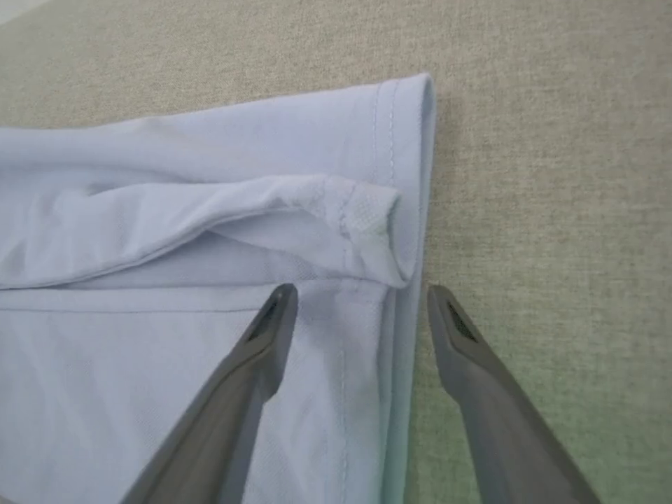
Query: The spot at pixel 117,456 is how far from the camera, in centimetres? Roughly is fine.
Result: about 13 cm
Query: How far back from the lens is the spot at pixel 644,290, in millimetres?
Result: about 89 mm
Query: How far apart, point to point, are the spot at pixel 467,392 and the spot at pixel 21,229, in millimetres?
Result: about 219 mm
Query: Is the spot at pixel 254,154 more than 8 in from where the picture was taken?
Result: no
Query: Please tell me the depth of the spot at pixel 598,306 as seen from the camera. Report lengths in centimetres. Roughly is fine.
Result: about 9 cm
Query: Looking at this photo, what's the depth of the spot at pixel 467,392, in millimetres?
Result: about 71 mm
